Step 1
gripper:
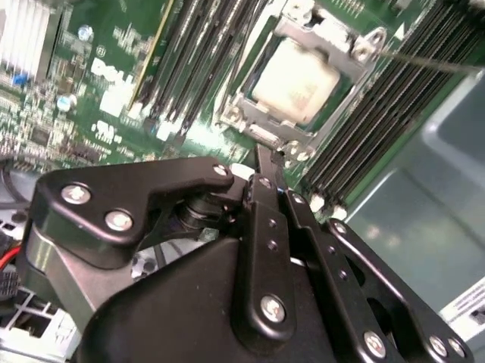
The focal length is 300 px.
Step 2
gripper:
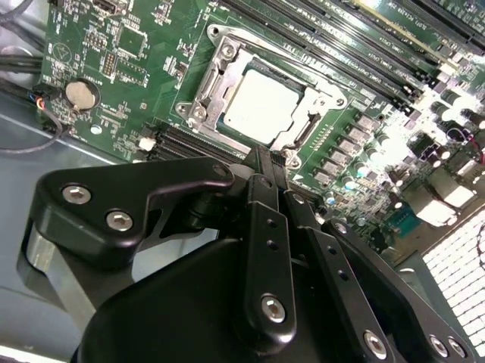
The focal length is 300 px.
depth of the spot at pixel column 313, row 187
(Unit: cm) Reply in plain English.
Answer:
It's 24.3 centimeters away.
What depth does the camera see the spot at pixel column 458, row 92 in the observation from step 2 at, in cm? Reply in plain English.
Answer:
19.6 centimeters.
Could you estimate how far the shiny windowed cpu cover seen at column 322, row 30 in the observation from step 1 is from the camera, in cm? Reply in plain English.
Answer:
Approximately 16.8 centimeters.
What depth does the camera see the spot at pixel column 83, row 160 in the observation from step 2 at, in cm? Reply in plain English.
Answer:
The spot at pixel column 83, row 160 in the observation from step 2 sits about 22.1 centimeters away.
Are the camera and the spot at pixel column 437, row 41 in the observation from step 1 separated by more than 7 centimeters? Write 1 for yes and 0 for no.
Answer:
1
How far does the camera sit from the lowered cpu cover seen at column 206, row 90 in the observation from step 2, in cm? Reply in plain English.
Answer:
Its depth is about 19.7 centimeters.
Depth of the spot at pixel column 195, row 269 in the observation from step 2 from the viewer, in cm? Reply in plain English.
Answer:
Approximately 7.3 centimeters.
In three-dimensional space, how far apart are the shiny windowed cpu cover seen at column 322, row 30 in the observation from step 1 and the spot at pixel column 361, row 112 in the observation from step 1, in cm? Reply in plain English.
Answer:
They're about 5.9 centimeters apart.
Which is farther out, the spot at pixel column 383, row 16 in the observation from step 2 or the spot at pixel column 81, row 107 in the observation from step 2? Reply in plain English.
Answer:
It would be the spot at pixel column 81, row 107 in the observation from step 2.
